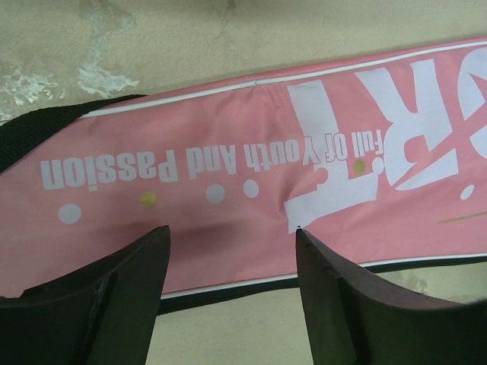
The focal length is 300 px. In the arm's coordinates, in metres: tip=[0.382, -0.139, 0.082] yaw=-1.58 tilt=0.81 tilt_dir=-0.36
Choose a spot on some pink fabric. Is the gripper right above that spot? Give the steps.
Pink fabric: at (364, 153)
Spot straight below the gripper: (211, 217)
Offset right in the image: about 0.125 m
Offset up in the image: about 0.041 m
Image right, in the arm's axes = (cos(yaw), sin(yaw)) = (cos(-1.58), sin(-1.58)) = (-0.009, -1.000)
Image up, in the arm's axes = (-sin(yaw), cos(yaw)) = (1.000, -0.009)
Move = offset right * image right + offset up * image up = 0.125 * (-0.009, -1.000) + 0.041 * (1.000, -0.009) = (0.040, -0.125) m
New position = tip + move = (0.382, -0.139) + (0.040, -0.125) = (0.422, -0.264) m
Distance to move = sqrt(0.040^2 + (-0.125)^2) = 0.131 m
Lined up (within 0.02 m)? 0.131 >= 0.02, so no
